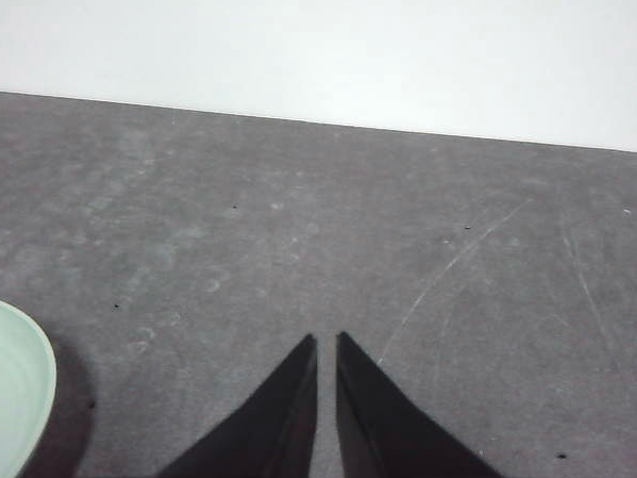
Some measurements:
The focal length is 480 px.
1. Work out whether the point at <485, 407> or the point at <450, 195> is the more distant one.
The point at <450, 195>
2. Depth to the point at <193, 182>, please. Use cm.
~50.7 centimeters
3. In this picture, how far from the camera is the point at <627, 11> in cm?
~60.0 centimeters
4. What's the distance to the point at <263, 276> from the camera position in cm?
~37.3 centimeters
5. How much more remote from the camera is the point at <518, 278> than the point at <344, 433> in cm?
~29.4 centimeters
